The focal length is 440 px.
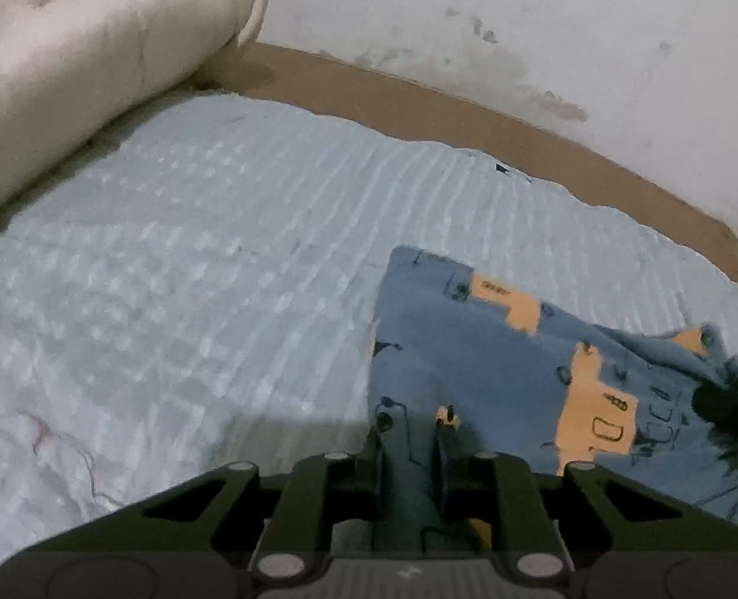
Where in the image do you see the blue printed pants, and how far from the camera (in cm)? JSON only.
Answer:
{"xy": [526, 360], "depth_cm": 19.7}

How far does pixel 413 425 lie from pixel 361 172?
29.2cm

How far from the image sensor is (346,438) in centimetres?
17.6

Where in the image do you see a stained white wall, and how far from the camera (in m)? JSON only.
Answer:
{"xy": [526, 16], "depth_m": 1.014}

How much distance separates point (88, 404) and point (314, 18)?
55.45 inches

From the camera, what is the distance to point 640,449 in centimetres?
17.3

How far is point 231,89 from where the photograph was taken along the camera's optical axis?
74.7 cm

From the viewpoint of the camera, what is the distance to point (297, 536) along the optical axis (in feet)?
0.220

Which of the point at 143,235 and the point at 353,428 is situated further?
the point at 143,235

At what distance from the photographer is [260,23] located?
2.175ft

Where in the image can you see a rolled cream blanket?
(69, 69)

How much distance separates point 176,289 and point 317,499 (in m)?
0.185

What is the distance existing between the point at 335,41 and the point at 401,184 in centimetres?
110.7

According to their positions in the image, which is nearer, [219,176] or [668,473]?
[668,473]

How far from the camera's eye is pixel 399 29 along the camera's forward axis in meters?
1.152

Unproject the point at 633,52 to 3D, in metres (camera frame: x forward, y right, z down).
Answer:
(0.956, 0.739, -0.743)

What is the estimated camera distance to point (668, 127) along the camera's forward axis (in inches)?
40.67

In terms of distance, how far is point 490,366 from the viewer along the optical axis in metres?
0.193

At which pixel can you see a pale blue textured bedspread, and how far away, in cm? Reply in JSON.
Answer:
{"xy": [200, 253], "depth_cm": 26.0}

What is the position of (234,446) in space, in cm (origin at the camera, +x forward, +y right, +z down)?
(16.0, -5.4, 5.7)

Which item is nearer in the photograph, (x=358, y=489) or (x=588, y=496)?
(x=588, y=496)
